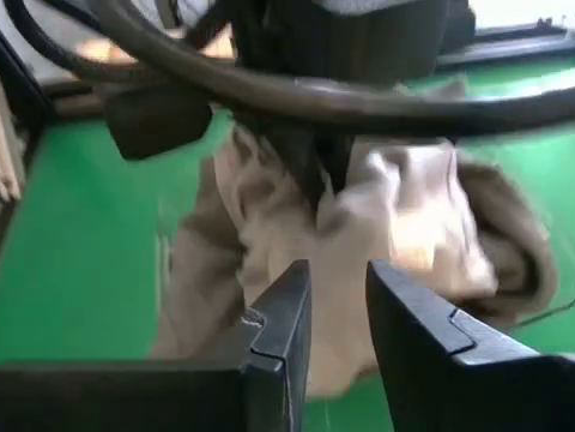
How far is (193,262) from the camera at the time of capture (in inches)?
9.42

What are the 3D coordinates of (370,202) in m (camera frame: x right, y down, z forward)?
(0.040, -0.007, 0.185)

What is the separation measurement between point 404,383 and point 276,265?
124 mm

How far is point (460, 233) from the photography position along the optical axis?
0.674ft

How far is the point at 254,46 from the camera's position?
156mm

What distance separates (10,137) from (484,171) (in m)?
0.496

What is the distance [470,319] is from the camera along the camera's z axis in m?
0.070

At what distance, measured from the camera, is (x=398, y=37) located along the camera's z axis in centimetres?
12.1

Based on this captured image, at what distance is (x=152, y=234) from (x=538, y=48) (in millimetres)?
557

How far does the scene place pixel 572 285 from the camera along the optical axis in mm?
331

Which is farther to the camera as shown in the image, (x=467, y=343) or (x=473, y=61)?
(x=473, y=61)

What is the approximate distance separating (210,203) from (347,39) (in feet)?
0.500

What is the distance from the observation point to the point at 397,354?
81 mm

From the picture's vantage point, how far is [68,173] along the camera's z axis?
1.552 feet

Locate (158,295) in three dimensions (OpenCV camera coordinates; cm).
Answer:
(-11.9, 7.4, 36.7)

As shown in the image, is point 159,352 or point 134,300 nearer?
point 159,352

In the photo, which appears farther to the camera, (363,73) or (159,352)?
(159,352)

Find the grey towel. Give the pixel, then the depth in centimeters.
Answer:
[409,228], 18.9 centimeters
